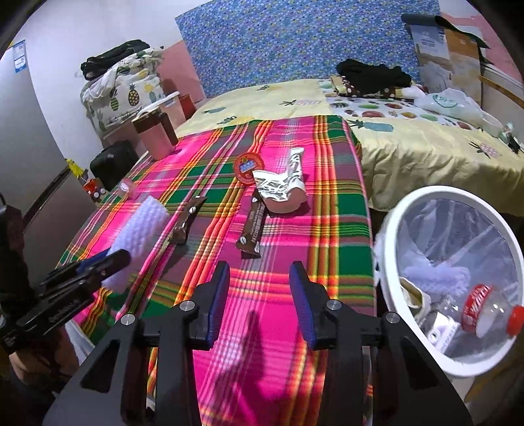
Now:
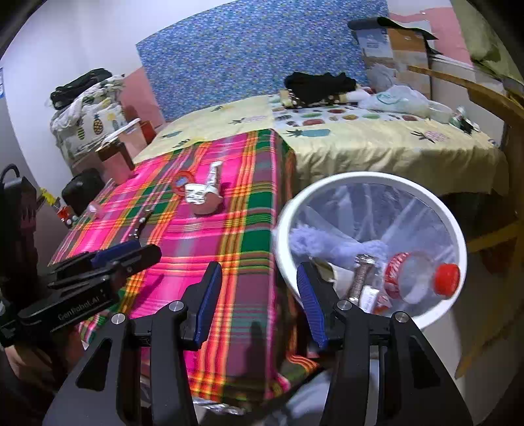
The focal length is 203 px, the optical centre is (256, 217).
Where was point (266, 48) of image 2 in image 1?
[318, 31]
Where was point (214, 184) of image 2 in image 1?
[300, 177]
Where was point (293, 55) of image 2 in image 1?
[346, 41]
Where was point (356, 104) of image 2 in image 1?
[411, 101]
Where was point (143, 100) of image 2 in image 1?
[183, 74]
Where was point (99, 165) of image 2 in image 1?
[134, 137]
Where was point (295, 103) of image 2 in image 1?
[349, 91]
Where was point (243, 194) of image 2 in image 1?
[329, 192]
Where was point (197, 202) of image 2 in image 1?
[277, 198]
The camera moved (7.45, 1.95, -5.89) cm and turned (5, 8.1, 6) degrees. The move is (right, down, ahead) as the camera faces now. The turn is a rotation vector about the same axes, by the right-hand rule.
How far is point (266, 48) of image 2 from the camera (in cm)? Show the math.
Match in image 1: (318, 31)
Lens distortion: too large to triangulate
Depth: about 102.0 cm
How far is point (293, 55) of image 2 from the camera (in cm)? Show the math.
Match in image 1: (346, 41)
Lens distortion: too large to triangulate
Depth: about 103.4 cm
